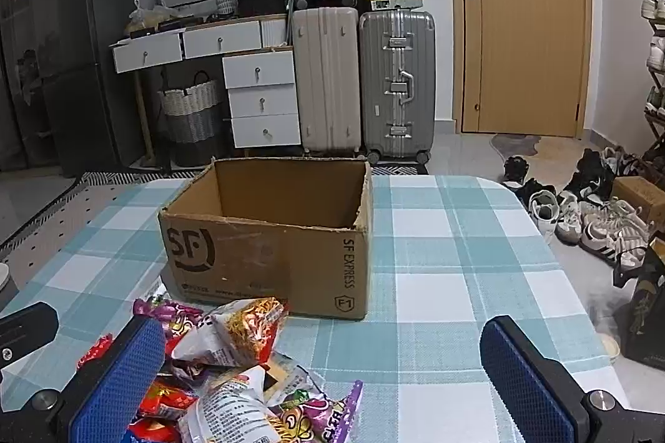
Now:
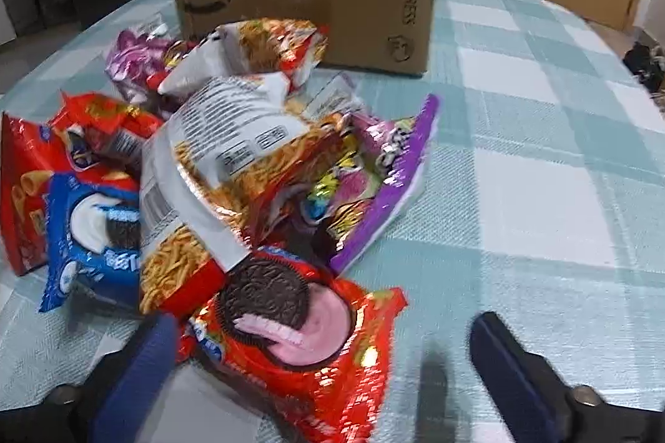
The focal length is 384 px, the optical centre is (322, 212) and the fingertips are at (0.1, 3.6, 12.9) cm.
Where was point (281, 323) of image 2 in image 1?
out of view
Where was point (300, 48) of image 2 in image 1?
[270, 330]
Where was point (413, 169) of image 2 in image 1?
[342, 439]
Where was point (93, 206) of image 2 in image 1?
out of view
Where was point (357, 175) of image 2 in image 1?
out of view
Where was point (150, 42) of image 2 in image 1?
[158, 312]
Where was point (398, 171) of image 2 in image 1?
[334, 442]
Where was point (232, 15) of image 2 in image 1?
[214, 276]
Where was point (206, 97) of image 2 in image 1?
[219, 406]
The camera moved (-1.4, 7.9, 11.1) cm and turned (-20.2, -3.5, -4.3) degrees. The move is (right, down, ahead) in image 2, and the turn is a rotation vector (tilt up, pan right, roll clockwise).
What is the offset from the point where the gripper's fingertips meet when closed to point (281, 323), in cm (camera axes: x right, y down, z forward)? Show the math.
Match in image 1: out of view, so can't triangulate
Depth ≈ 11.2 cm
Right of the camera ≈ -1.2 cm
Down from the camera ≈ 3.4 cm
From the fingertips = (right, down, depth) - fingertips = (-1.2, 3.4, 11.2) - (0.1, 3.6, 12.9) = (-1.3, -0.2, -1.7) cm
Is that point where the fingertips would close? yes
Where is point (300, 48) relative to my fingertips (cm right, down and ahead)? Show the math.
Match in image 1: (270, 330)
Lens distortion: too large to triangulate
Depth ≈ 20.4 cm
Right of the camera ≈ -1.3 cm
Down from the camera ≈ -9.3 cm
From the fingertips = (right, down, depth) - fingertips = (-1.3, -9.3, 20.4) - (0.1, 3.6, 12.9) = (-1.4, -12.9, 7.5) cm
Is that point where the fingertips would close? no
